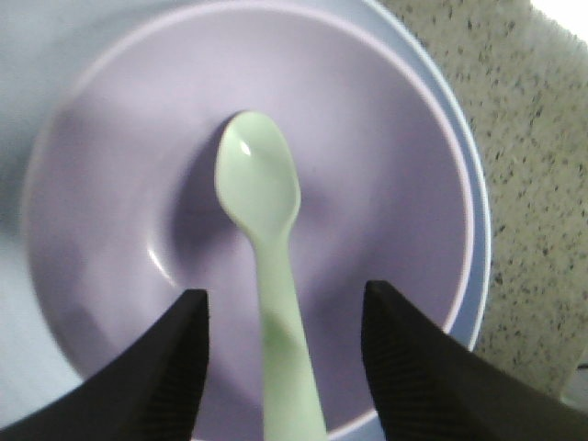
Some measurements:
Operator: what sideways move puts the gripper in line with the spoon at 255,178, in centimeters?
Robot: Left by 1.0 centimeters
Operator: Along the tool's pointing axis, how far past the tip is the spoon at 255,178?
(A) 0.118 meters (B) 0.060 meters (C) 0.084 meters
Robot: (B)
